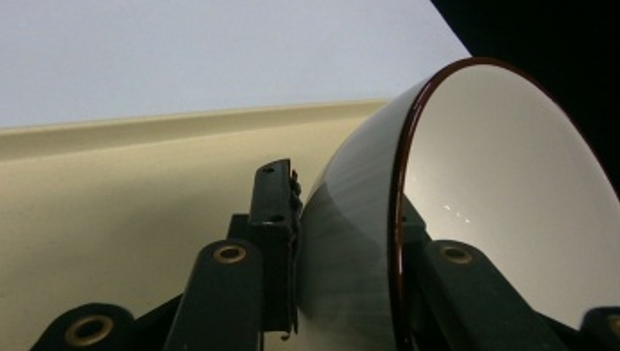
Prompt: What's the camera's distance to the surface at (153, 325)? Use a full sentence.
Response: Seen from the camera, the surface at (153, 325) lies at a depth of 6.5 centimetres.

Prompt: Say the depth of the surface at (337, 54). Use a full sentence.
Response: The z-distance from the camera to the surface at (337, 54) is 34.0 centimetres.

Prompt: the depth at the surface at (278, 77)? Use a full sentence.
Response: The picture puts the surface at (278, 77) at a depth of 27.4 centimetres.

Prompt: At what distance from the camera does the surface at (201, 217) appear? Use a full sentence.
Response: Relative to the camera, the surface at (201, 217) sits at a depth of 18.0 centimetres.

